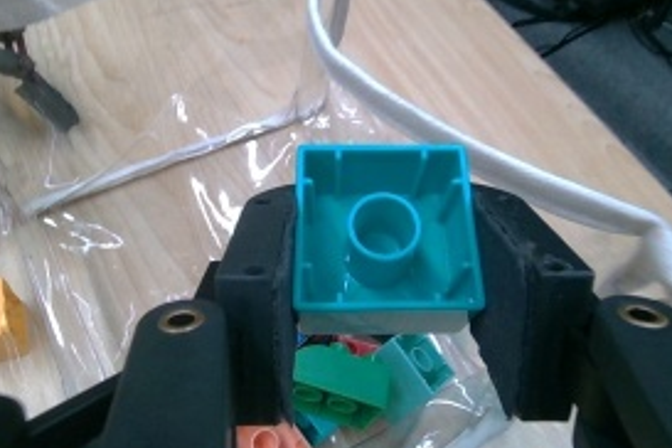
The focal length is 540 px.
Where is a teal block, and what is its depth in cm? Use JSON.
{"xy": [385, 240], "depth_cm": 11.1}
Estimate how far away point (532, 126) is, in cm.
42.7
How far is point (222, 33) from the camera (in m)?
0.433
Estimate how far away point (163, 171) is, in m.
0.349
